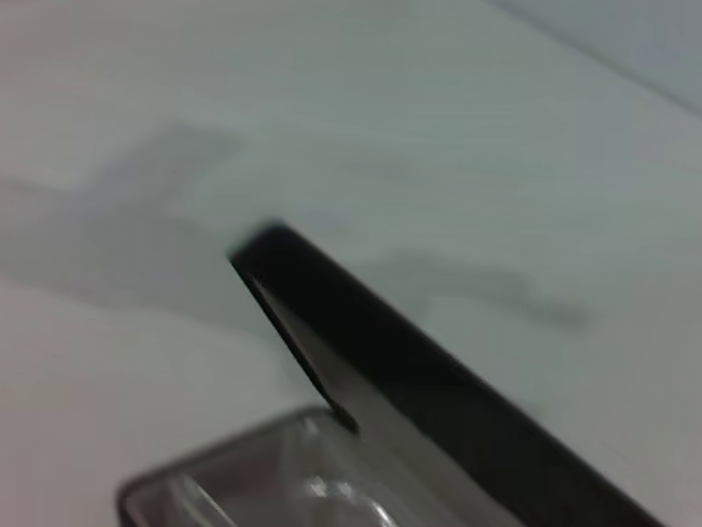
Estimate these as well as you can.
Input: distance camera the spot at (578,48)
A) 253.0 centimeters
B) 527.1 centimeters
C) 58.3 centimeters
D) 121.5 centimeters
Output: C
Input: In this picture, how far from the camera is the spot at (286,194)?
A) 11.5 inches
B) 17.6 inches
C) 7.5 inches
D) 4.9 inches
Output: B
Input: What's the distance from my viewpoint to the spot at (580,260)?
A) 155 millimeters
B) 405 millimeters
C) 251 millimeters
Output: B
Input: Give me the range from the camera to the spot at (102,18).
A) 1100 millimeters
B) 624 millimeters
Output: B
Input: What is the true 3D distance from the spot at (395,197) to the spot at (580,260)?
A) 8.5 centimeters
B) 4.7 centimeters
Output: A
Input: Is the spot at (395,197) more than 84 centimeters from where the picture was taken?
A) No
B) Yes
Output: A
